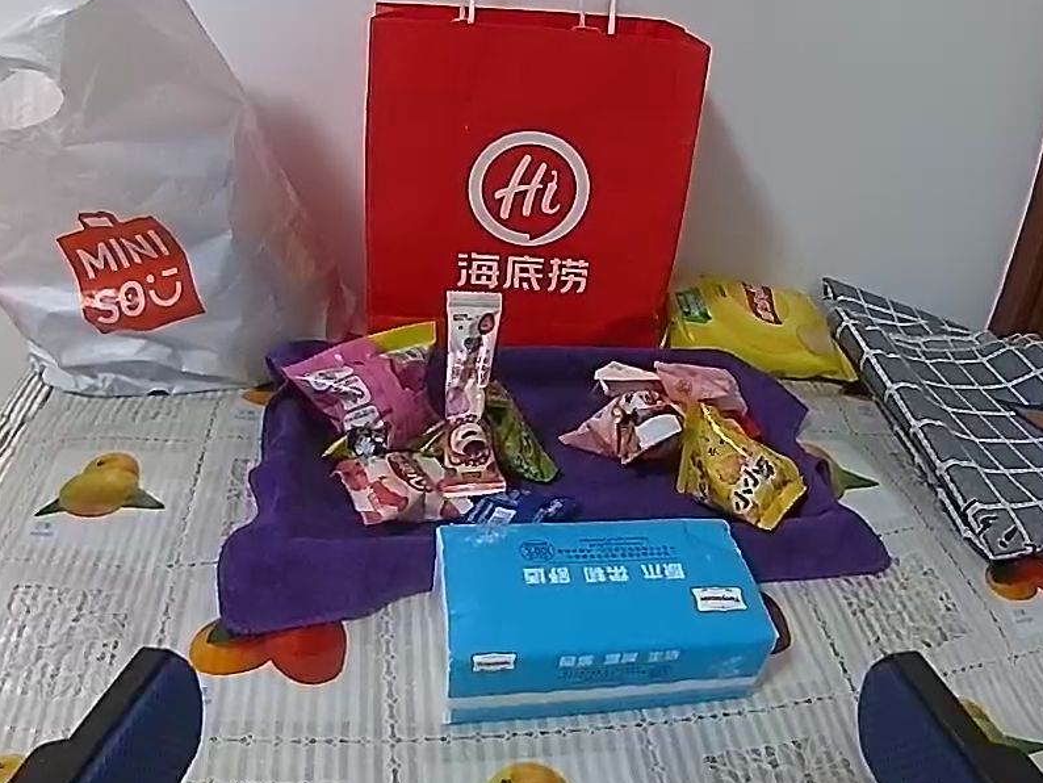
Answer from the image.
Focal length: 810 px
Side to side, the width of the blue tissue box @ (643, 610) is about 9 cm.
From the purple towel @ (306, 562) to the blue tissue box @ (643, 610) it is 17 cm.
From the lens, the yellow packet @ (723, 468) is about 47 cm away.
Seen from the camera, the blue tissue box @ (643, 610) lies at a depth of 36 cm.
